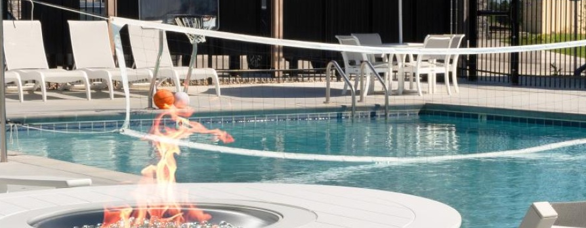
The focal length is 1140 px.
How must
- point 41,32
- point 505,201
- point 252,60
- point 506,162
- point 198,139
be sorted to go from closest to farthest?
point 505,201 < point 506,162 < point 198,139 < point 41,32 < point 252,60

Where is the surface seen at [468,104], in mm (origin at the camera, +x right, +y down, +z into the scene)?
(2018, -105, 13006)

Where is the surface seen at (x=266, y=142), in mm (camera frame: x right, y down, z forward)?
(-260, 275, 11134)

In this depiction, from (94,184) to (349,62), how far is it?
837cm

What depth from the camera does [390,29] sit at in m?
18.3

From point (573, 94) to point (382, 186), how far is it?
22.8ft

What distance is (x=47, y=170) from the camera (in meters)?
7.49

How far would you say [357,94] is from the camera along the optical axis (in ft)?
48.0

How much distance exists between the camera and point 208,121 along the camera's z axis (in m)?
12.7

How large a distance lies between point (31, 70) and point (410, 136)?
15.6 feet

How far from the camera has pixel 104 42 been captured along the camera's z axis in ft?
47.4

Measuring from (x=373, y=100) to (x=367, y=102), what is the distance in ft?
0.75

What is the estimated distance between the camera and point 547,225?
1.74 metres

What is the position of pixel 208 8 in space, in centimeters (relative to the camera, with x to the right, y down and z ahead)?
(-118, -148, 1602)

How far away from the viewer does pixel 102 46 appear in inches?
568

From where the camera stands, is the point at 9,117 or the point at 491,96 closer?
the point at 9,117

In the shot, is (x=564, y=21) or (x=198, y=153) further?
(x=564, y=21)

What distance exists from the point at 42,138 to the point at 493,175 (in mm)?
4799

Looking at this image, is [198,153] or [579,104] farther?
[579,104]

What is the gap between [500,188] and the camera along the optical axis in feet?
26.6

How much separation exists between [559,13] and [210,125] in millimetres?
14783

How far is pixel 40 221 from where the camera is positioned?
298 cm

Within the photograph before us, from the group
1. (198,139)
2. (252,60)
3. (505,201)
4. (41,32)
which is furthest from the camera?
(252,60)
